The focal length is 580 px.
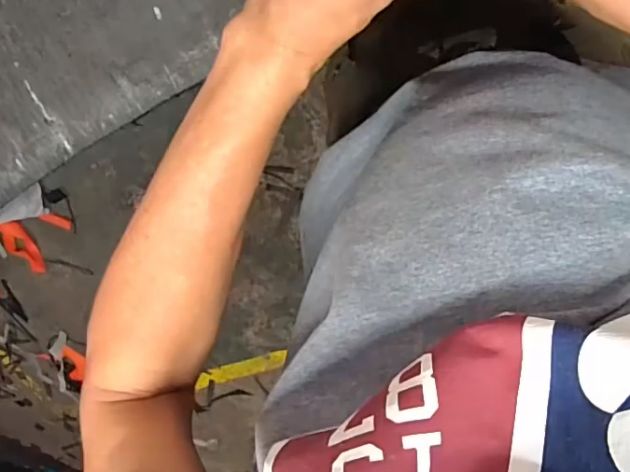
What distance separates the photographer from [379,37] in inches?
29.70

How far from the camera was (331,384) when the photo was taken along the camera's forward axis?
0.288m

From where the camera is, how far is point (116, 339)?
30.9 centimetres

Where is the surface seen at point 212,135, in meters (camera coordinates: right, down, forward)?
(-0.054, -0.051, 0.289)

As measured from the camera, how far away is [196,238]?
302mm

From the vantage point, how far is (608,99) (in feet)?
0.883

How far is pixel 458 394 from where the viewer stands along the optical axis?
0.208 meters

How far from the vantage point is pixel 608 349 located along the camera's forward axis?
186mm

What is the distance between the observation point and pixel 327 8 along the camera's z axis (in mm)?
257

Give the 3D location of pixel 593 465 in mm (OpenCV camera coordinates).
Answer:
(96, 83, 175)

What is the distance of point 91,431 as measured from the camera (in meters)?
0.303
